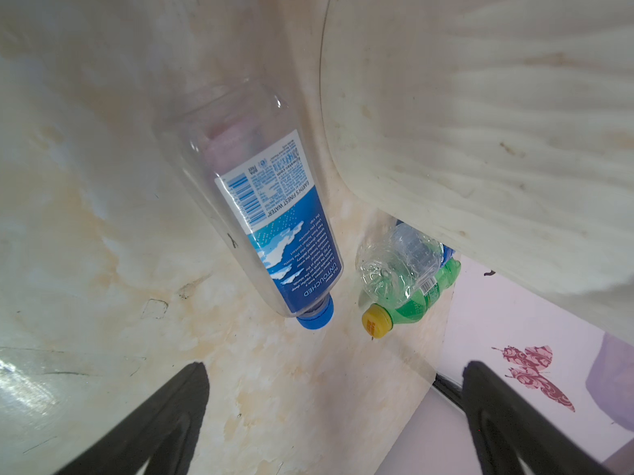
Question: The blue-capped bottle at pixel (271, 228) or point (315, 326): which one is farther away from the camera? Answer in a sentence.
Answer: Between the blue-capped bottle at pixel (271, 228) and point (315, 326), the object deeper in the scene is point (315, 326).

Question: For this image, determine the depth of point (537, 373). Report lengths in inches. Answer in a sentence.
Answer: Relative to the camera, point (537, 373) sits at a depth of 25.4 in.

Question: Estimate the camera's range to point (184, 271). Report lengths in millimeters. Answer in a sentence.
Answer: Point (184, 271) lies at roughly 165 mm from the camera.

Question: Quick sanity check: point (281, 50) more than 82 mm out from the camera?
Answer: yep

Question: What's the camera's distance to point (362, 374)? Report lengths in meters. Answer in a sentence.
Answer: Point (362, 374) appears at a camera distance of 0.420 m.

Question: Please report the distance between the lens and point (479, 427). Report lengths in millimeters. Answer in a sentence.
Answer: The depth of point (479, 427) is 85 mm.

